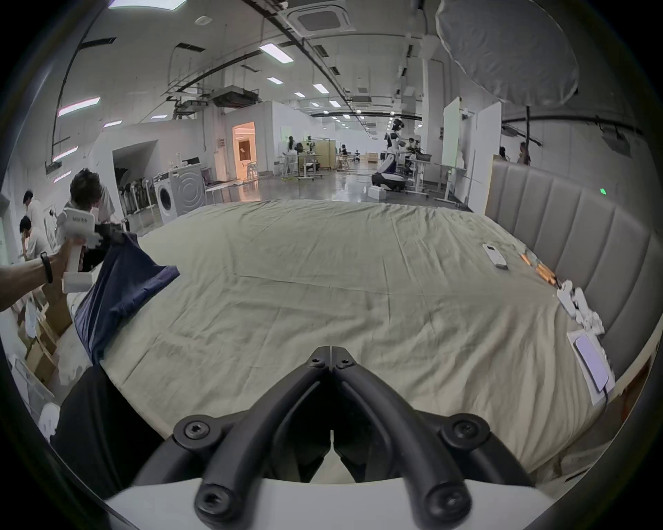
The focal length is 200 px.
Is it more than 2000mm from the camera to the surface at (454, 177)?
yes

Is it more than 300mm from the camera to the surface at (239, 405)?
no

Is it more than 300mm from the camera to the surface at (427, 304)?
yes

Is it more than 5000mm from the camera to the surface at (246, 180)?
yes

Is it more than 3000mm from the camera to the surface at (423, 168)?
yes

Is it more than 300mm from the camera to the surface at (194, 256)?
yes

